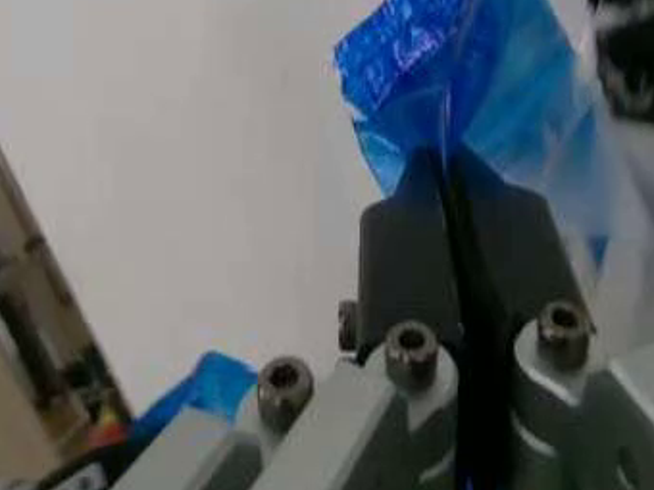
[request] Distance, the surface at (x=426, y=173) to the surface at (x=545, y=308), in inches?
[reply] 1.8
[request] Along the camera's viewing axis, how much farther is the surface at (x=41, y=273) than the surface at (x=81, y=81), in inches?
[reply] 91.5
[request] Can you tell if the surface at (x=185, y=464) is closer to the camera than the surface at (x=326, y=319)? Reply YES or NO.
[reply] YES
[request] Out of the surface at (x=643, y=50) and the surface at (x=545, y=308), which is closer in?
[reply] surface at (x=545, y=308)
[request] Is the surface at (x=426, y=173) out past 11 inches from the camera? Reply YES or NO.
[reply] NO
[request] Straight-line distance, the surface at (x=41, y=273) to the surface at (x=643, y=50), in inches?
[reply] 121.4
